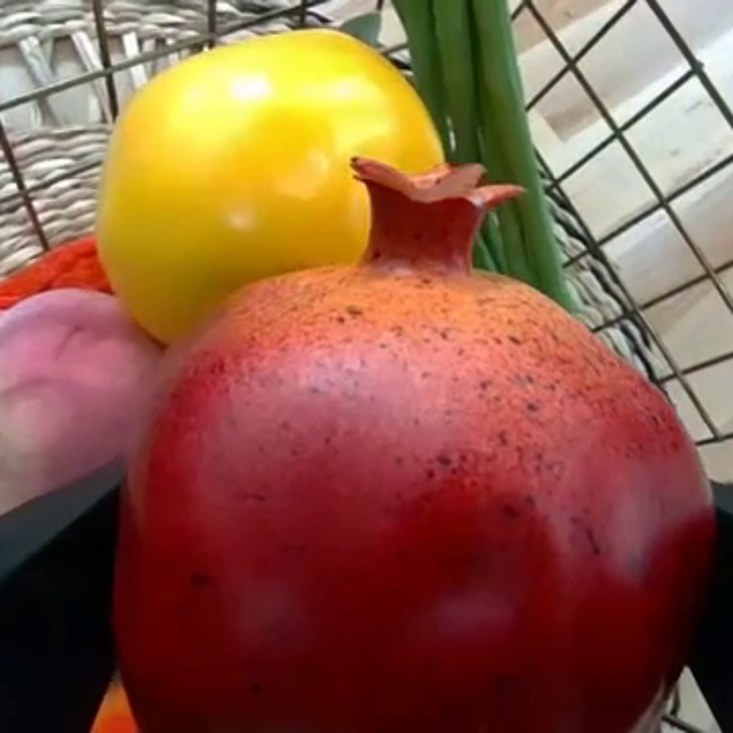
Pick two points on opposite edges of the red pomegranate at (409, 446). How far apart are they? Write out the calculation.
Real span ≈ 6.6 cm
Edge pixels: (143, 446), (693, 446)
Apparent span = 693 − 143 = 550 px
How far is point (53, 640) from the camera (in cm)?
7.5
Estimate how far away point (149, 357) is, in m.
0.133
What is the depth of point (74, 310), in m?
0.133
